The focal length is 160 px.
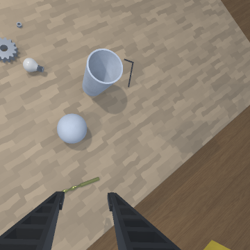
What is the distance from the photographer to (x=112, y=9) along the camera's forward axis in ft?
1.38

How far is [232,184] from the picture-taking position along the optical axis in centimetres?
158.2

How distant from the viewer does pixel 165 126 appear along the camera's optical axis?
42.5cm

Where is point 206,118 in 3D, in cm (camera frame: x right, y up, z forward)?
(19.8, 1.5, 48.2)

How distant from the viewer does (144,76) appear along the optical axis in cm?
42.5

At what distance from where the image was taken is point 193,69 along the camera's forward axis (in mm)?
495

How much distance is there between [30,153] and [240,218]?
5.825 feet

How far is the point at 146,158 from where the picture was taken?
0.39 metres

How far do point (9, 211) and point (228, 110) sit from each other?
572 mm

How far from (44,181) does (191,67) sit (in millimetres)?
462

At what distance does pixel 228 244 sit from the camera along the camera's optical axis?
1.46 metres

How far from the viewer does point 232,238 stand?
148.2 centimetres

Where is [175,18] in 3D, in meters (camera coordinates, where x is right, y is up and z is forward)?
(0.131, 0.295, 0.503)

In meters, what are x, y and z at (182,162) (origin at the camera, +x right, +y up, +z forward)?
(0.127, -0.088, 0.427)

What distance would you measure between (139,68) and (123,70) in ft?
0.14

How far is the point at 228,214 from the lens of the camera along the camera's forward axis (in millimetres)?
1507
